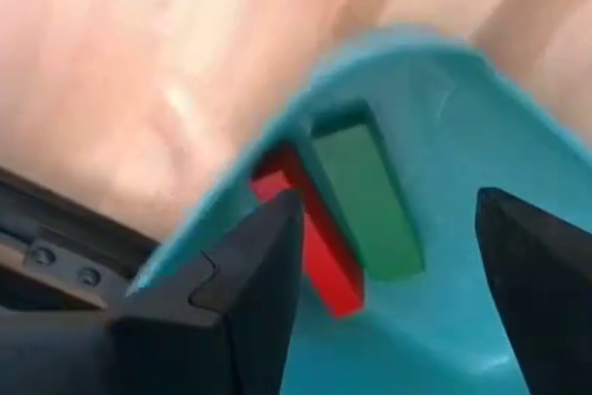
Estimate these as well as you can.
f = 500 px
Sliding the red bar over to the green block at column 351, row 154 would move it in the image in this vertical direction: up.
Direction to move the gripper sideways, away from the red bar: right.
